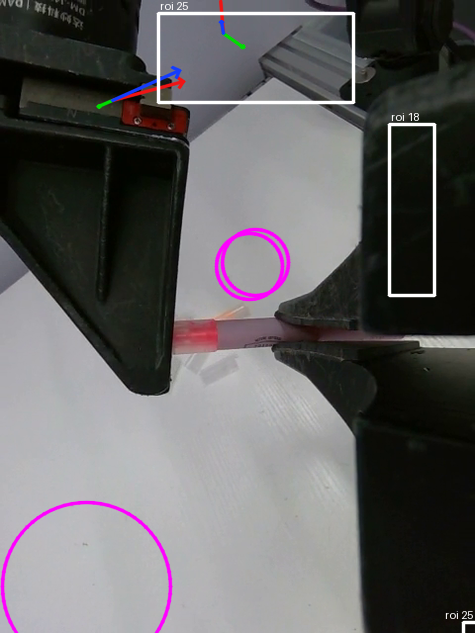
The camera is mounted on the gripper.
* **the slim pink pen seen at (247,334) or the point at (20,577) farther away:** the point at (20,577)
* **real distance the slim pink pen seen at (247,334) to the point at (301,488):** 22.3 centimetres
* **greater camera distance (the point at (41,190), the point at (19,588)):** the point at (19,588)
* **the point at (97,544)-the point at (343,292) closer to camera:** the point at (343,292)
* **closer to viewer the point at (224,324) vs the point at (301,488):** the point at (224,324)
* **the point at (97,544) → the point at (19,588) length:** 9.1 centimetres
